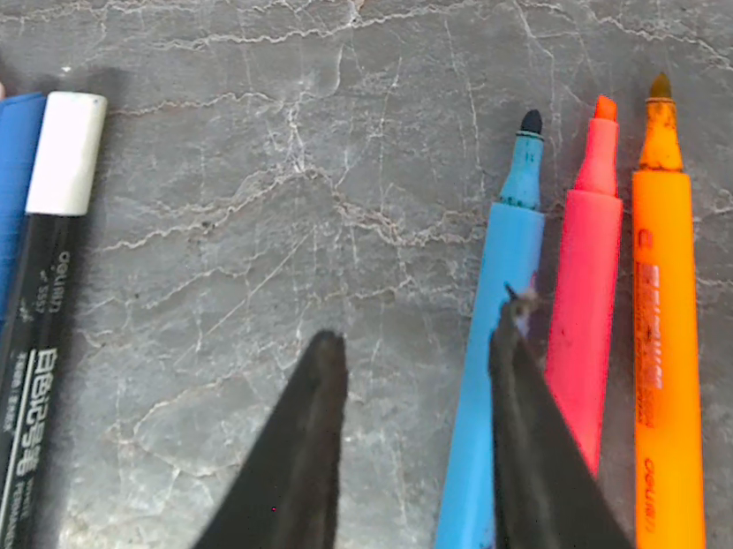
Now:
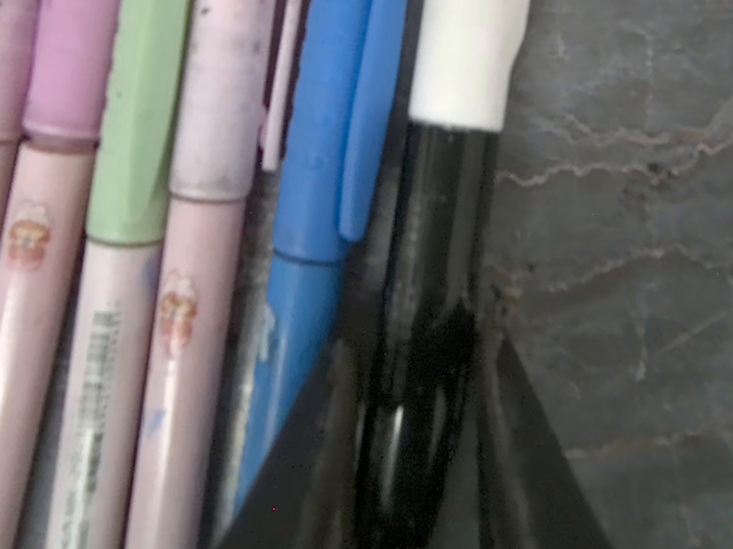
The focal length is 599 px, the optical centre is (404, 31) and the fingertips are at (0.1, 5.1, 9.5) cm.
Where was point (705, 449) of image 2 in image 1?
[234, 385]
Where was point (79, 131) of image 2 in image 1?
out of view
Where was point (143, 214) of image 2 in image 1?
out of view
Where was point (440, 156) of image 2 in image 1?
[38, 231]
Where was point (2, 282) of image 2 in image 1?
out of view
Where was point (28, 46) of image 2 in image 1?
out of view
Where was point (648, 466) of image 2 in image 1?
[203, 401]
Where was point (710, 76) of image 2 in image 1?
[235, 167]
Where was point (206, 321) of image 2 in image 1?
out of view
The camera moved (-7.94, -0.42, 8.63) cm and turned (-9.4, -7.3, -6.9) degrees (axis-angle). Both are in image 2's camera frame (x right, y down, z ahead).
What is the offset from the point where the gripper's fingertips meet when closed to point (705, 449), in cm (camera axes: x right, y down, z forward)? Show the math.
In image 1: (234, 385)
Lens distortion: small
With the camera's turn undone = (234, 385) rotated by (9.4, 7.3, 6.9) degrees = (292, 240)
Disparity in x = 292 - 705 = -413 px
Pixels from centre = 292 - 404 = -112 px
Depth = (focal length · move right - pixels from centre · move ahead) / disparity = (599 · (-7.94) - (-112) · 8.63) / (-413) = (-4756.06 - (-966.56)) / (-413) = -3789.5 / (-413) = 9.2 cm
Right of the camera ≈ 4.6 cm
Down from the camera ≈ 6.0 cm
From the fingertips = (right, down, depth) - fingertips = (4.6, 6.0, 9.2) - (0.1, 5.1, 9.5) = (4.5, 0.9, -0.3) cm
Between the fingers? maybe
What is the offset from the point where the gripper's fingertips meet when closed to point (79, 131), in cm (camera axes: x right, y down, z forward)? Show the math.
In image 1: out of view, so can't triangulate
Estimated depth ≈ 10.0 cm
Right of the camera = (x - centre x) · depth / focal length = (79 - 404) · 10.0 / 599 = -5.4 cm
Down from the camera = (y - centre y) · depth / focal length = (131 - 31) · 10.0 / 599 = 1.7 cm
From the fingertips = (right, down, depth) - fingertips = (-5.4, 1.7, 10.0) - (0.1, 5.1, 9.5) = (-5.5, -3.4, 0.5) cm
Between the fingers? no
